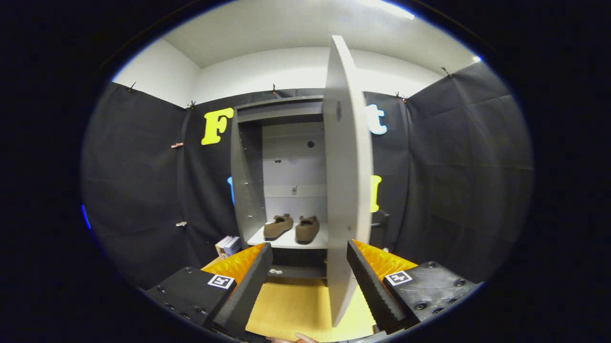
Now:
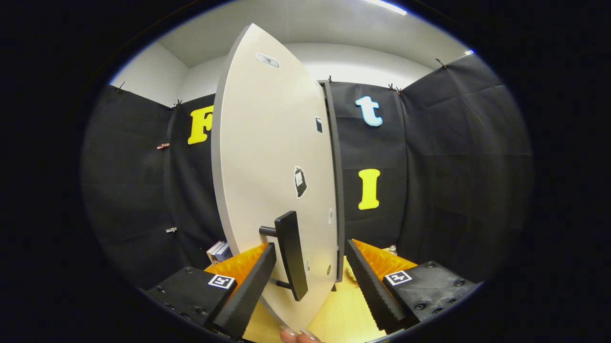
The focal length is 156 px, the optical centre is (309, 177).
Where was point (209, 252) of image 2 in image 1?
[217, 245]
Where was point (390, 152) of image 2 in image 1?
[392, 159]
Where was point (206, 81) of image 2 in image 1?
[219, 83]
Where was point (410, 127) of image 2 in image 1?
[414, 136]
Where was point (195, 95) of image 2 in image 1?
[209, 97]
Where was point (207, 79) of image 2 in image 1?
[220, 81]
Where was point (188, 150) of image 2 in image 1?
[202, 150]
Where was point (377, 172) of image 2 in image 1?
[378, 179]
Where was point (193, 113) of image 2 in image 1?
[206, 115]
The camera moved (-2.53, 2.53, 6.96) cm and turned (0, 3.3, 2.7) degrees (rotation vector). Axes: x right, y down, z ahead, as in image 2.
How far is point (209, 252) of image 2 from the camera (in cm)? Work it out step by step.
Match in image 1: (217, 245)
Lens distortion: too large to triangulate
Depth by eye ≈ 51.0 cm
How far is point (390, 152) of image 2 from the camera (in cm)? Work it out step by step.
Match in image 1: (392, 159)
Lens distortion: too large to triangulate
Depth by eye ≈ 91.2 cm
